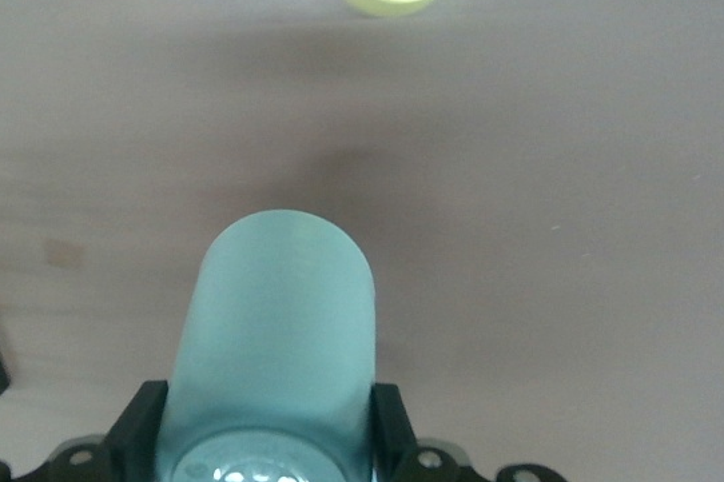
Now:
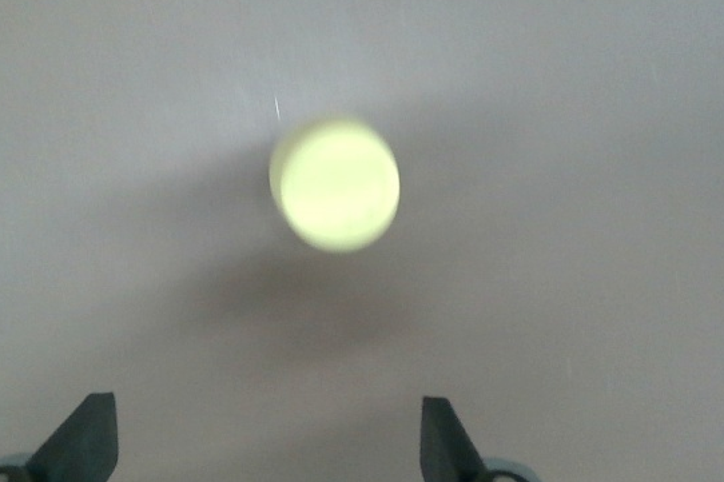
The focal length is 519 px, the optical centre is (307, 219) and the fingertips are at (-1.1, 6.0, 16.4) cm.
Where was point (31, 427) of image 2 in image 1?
[22, 129]
